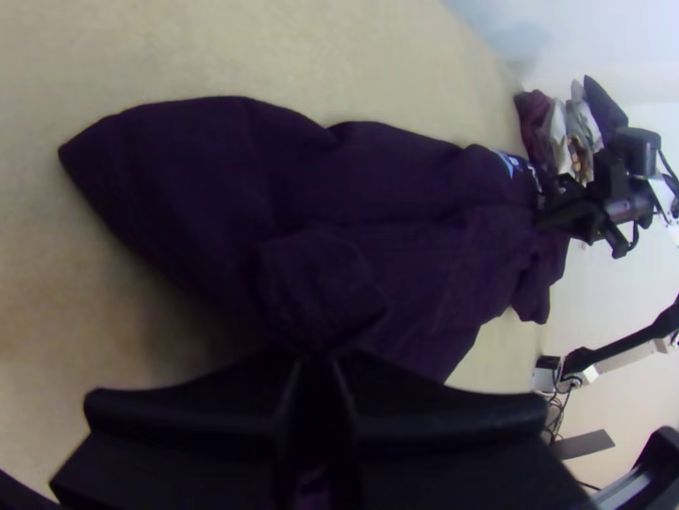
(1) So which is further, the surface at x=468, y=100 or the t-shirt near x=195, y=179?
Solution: It would be the surface at x=468, y=100.
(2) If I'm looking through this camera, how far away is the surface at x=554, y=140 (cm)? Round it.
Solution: The depth is 50 cm.
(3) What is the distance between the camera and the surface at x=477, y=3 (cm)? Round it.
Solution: Around 39 cm.
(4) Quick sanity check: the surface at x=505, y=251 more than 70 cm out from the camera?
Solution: No
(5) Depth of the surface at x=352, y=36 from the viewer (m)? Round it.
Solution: I'd say 0.19 m.
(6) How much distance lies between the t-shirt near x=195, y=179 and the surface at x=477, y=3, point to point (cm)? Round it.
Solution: The distance is about 58 cm.
